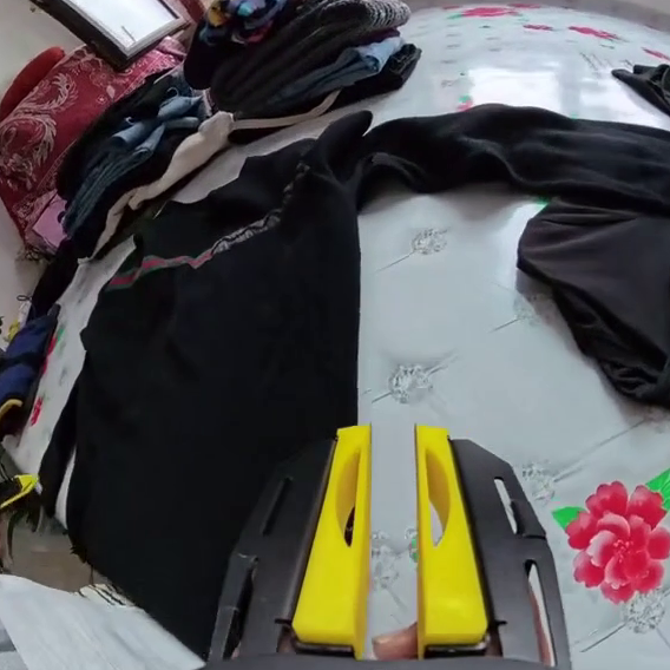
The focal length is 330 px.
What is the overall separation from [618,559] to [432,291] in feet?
0.87

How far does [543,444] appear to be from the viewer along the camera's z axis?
0.20 meters

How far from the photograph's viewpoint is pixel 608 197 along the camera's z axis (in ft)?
0.85

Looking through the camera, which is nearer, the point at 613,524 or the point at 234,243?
the point at 613,524

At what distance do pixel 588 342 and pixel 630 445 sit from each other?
84 millimetres

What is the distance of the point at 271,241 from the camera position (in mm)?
420

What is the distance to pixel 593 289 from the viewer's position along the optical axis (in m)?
0.22

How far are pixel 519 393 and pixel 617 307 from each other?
11.0cm

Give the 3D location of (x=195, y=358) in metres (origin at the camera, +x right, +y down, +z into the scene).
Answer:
(-0.165, 0.020, 0.379)

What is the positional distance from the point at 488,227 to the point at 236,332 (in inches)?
11.19

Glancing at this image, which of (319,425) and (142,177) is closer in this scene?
(319,425)

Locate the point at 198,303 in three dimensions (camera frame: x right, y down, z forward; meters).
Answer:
(-0.178, -0.048, 0.427)

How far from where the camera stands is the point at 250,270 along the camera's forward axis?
1.346 ft

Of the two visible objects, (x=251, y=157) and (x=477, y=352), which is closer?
(x=477, y=352)

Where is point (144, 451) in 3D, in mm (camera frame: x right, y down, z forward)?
(-239, 126, 356)

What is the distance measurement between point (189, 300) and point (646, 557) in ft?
1.83

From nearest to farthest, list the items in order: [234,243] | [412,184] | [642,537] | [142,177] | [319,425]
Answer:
[642,537]
[319,425]
[412,184]
[234,243]
[142,177]

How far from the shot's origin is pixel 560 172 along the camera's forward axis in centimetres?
29.0

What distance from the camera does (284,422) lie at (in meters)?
0.29

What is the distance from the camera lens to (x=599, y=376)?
0.657 ft

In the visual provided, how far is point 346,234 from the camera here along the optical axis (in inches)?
13.84

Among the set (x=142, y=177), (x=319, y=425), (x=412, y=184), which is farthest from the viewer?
(x=142, y=177)

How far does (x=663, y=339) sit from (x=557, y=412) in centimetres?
11.3
